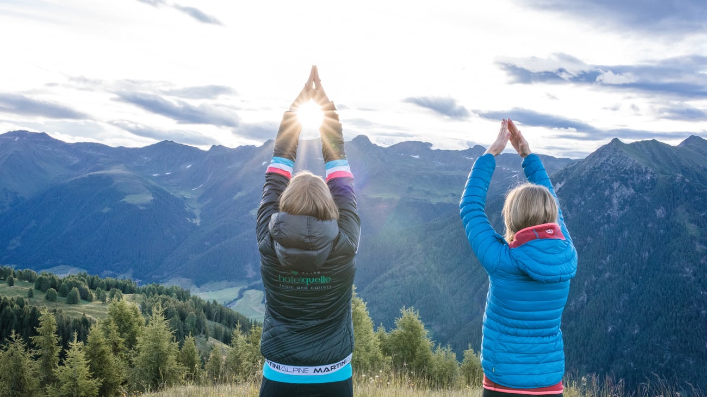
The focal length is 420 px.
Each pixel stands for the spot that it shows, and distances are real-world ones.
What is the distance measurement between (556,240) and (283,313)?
104 inches

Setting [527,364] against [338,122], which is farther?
[338,122]

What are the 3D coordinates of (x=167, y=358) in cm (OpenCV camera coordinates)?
(-1393, 1201, 3123)

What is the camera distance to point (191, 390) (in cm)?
969

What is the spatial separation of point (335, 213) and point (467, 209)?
149 cm

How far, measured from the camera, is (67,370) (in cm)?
3080

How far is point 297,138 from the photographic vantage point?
4785 mm

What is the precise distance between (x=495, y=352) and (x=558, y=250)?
1.18 metres

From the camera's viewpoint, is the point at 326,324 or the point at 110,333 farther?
the point at 110,333

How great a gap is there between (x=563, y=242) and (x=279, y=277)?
8.70 ft

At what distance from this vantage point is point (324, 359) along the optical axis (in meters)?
3.91

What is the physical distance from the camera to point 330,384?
12.9 ft

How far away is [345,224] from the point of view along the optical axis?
3875 millimetres

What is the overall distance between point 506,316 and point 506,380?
0.62 meters

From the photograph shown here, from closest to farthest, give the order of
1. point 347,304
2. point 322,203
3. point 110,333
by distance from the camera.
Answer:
point 322,203
point 347,304
point 110,333

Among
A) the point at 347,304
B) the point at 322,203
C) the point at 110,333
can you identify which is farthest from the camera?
the point at 110,333

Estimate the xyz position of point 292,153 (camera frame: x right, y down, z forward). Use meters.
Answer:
(-0.67, -0.50, 4.61)

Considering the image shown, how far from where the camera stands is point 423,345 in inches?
1380

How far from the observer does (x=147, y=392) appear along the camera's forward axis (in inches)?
447

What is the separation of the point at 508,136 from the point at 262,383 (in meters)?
3.81

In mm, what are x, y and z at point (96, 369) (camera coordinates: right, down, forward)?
(-21309, 14184, 34531)

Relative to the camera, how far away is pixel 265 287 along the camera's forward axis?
4.02 meters

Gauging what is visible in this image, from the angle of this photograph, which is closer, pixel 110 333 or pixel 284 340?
pixel 284 340
